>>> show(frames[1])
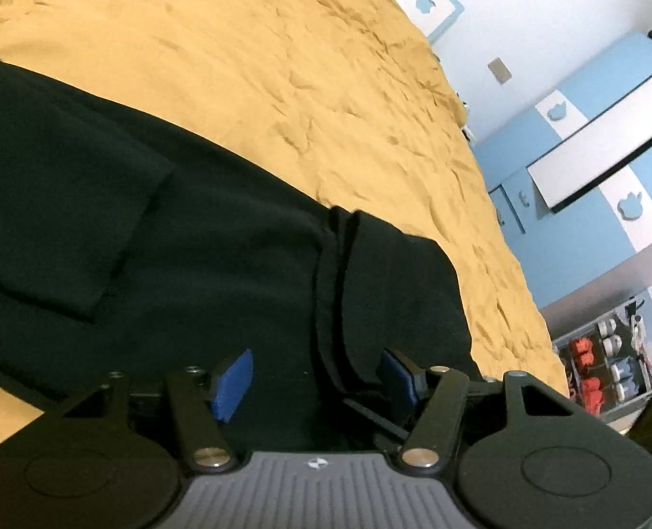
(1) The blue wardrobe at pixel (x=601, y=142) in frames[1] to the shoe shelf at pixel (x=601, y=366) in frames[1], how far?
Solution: 122 cm
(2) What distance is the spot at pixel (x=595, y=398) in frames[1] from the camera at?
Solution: 139 cm
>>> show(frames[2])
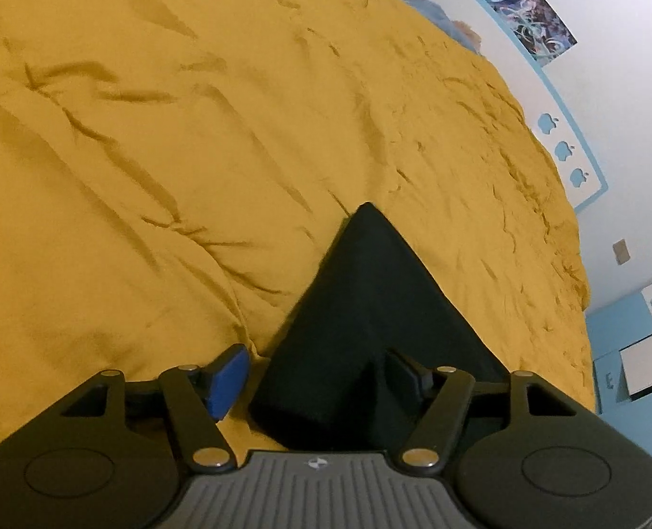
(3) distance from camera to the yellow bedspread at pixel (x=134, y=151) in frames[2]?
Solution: 16 cm
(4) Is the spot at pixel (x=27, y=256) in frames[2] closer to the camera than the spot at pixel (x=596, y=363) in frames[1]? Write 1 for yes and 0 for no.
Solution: 1
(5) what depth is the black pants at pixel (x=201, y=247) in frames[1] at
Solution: 20 cm
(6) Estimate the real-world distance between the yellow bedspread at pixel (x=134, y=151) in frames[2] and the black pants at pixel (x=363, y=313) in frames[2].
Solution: 15 cm
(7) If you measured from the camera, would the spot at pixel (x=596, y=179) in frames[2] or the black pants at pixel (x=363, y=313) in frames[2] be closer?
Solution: The black pants at pixel (x=363, y=313) in frames[2]
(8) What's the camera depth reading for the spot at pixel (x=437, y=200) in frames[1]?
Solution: 50 cm
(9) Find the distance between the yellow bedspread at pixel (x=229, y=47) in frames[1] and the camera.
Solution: 35 cm
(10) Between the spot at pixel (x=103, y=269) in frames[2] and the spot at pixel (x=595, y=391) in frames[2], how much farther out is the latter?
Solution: 153 cm
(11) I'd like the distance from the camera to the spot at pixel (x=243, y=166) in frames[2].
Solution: 20 cm
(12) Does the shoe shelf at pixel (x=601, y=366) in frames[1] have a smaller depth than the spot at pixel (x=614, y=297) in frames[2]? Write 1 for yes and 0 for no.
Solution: 1
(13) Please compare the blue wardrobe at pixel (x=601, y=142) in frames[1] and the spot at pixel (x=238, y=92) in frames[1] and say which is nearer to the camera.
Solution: The spot at pixel (x=238, y=92) in frames[1]
